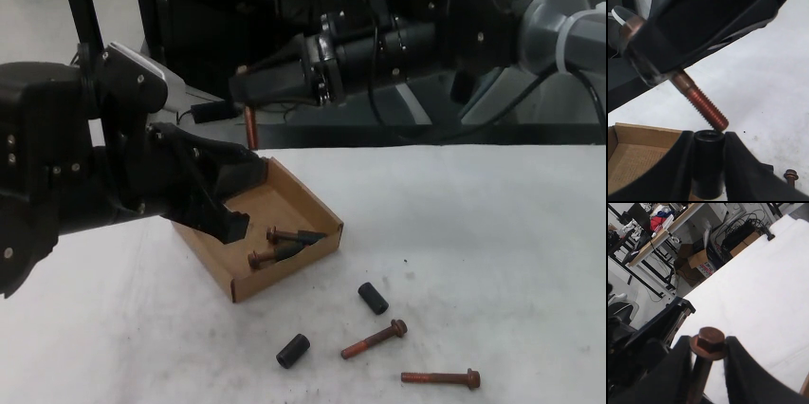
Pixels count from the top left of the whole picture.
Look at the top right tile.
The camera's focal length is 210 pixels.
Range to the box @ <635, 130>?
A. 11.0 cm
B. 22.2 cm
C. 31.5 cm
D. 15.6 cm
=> C. 31.5 cm
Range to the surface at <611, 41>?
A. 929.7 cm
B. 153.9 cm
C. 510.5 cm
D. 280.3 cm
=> B. 153.9 cm
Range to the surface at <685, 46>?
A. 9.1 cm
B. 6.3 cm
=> A. 9.1 cm
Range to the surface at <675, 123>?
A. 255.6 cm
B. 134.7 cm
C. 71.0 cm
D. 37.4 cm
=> D. 37.4 cm
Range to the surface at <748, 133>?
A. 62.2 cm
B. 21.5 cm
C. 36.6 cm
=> C. 36.6 cm
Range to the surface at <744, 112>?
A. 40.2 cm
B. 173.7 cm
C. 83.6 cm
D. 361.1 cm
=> A. 40.2 cm
